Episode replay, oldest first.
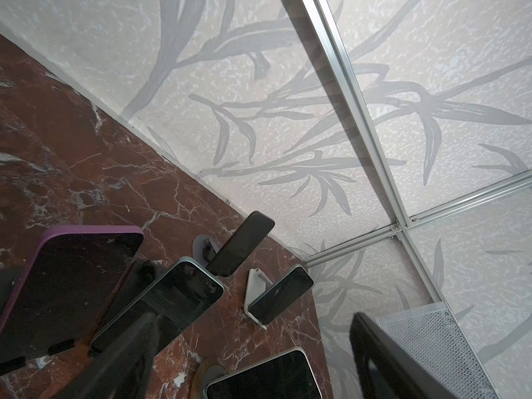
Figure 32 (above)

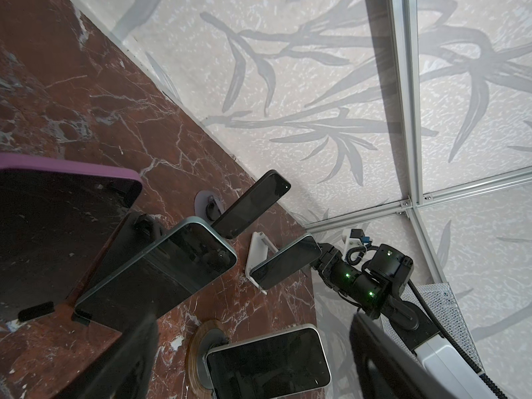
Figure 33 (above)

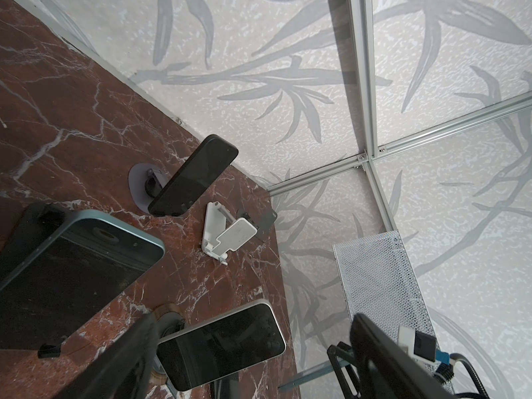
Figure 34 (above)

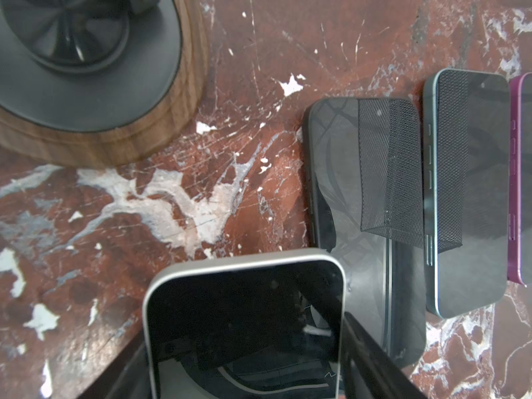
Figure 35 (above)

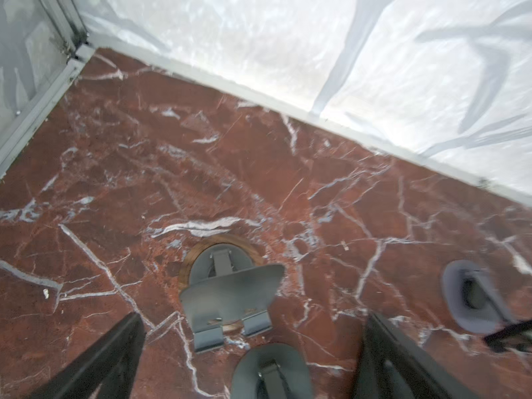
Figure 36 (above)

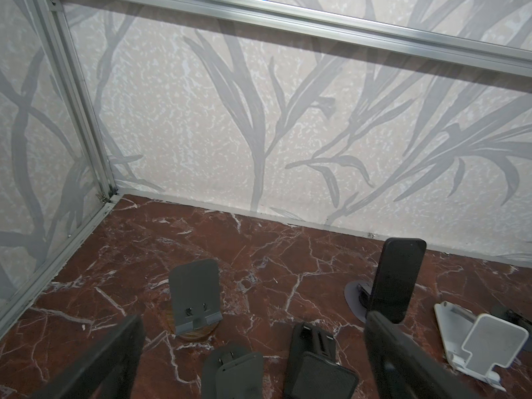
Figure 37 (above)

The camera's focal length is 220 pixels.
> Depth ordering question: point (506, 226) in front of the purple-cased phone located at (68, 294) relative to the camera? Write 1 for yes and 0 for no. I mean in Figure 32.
0
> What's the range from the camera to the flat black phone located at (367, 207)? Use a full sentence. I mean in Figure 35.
The image puts the flat black phone located at (367, 207) at a depth of 12.5 cm.
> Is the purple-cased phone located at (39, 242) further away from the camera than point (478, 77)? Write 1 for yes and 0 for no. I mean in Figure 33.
0
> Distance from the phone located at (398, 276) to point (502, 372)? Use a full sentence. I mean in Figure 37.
From point (502, 372) to the phone located at (398, 276) it is 24.6 cm.
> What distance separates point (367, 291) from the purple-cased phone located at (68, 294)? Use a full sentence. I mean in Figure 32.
The purple-cased phone located at (68, 294) lies at a distance from point (367, 291) of about 84.9 cm.
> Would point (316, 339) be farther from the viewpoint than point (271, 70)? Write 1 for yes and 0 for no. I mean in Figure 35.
0
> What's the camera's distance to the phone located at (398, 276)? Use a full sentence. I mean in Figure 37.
Measured from the camera, the phone located at (398, 276) is 37.0 cm away.
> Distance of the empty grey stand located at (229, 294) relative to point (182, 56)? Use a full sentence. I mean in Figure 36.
The distance from point (182, 56) to the empty grey stand located at (229, 294) is 34.2 cm.
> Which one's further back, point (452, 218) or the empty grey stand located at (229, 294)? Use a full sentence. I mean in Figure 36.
Of point (452, 218) and the empty grey stand located at (229, 294), the one with the larger depth is point (452, 218).
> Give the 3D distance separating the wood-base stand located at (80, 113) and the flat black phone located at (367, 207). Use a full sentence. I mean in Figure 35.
The 3D distance between the wood-base stand located at (80, 113) and the flat black phone located at (367, 207) comes to 13.4 cm.
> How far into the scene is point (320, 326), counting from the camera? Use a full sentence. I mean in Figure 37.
The depth of point (320, 326) is 39.9 cm.
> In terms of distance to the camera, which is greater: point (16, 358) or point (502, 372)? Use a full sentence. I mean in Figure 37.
As for point (16, 358) and point (502, 372), the farther away is point (502, 372).
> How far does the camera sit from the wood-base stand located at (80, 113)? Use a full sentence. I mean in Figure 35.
Looking through the camera, the wood-base stand located at (80, 113) is about 7.6 cm away.
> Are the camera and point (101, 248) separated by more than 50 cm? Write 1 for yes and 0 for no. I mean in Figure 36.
0
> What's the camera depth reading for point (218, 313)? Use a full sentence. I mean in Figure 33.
Point (218, 313) is at a depth of 38.0 cm.
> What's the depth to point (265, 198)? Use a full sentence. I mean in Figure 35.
Point (265, 198) has a depth from the camera of 11.2 cm.
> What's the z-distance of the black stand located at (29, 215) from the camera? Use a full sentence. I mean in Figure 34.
The distance from the camera to the black stand located at (29, 215) comes out to 21.2 cm.
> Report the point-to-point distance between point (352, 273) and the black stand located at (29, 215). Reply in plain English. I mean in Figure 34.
Straight-line distance, point (352, 273) to the black stand located at (29, 215): 68.6 cm.
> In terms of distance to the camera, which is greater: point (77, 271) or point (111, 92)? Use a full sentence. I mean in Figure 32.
Checking point (77, 271) against point (111, 92), the farther from the camera turns out to be point (111, 92).
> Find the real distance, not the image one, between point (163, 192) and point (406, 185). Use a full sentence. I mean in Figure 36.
The estimated distance from point (406, 185) to point (163, 192) is 34.4 cm.
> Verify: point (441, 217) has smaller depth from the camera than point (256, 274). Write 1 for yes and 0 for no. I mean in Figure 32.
0
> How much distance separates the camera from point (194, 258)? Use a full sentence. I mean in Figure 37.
Point (194, 258) has a depth from the camera of 45.2 cm.
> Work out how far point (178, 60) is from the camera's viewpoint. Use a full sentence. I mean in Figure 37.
The estimated depth of point (178, 60) from the camera is 40.7 cm.
